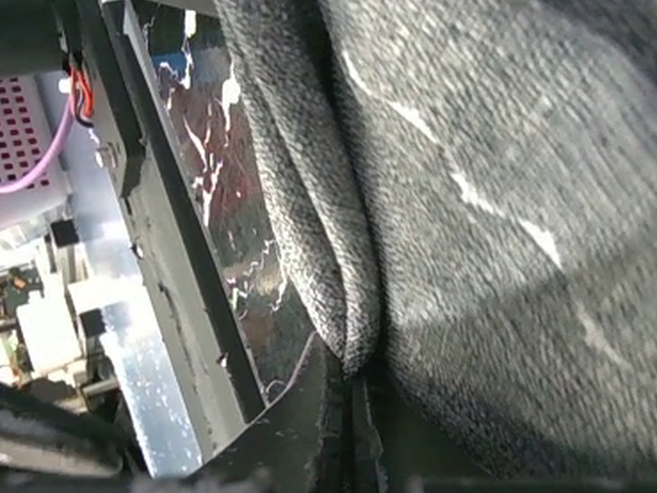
Operator: Could you check which is nearer to the camera, the spot at pixel [164, 45] or the spot at pixel [618, 185]?
Robot: I'd say the spot at pixel [618, 185].
Operator: please estimate depth for the spot at pixel [618, 43]
Robot: 0.067 m from the camera.
Operator: Which of the spot at pixel [470, 278] and the spot at pixel [625, 159] is at the front, depth-wise?
Robot: The spot at pixel [625, 159] is closer to the camera.
Operator: I'd like the distance from the camera to the spot at pixel [269, 266].
Robot: Its depth is about 0.218 m.
Operator: Estimate the real-world distance between the spot at pixel [618, 185] and the spot at pixel [164, 45].
Robot: It comes to 0.224 m.
